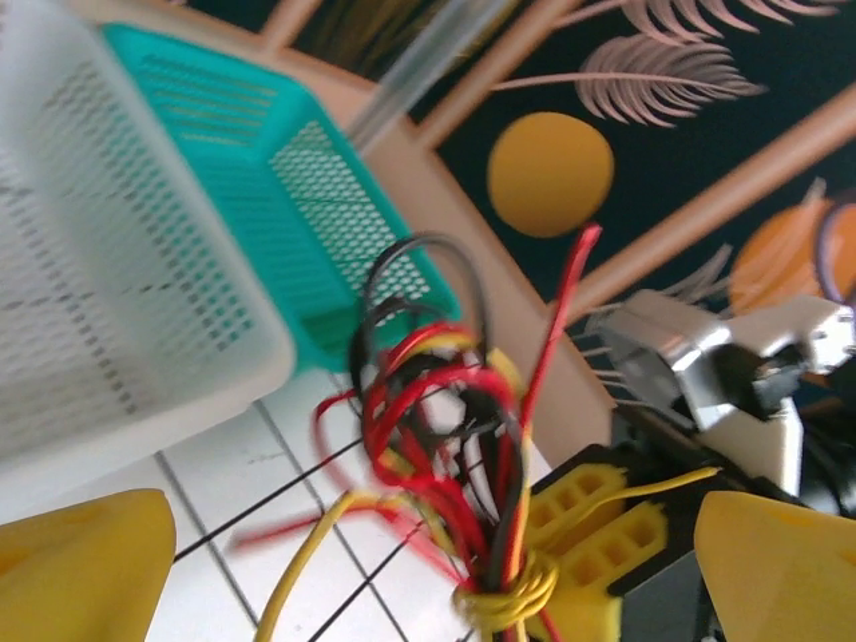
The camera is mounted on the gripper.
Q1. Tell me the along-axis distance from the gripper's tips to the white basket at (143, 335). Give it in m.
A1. 0.279 metres

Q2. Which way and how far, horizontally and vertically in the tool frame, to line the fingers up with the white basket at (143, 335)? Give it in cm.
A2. Left: 21.4 centimetres / down: 11.0 centimetres

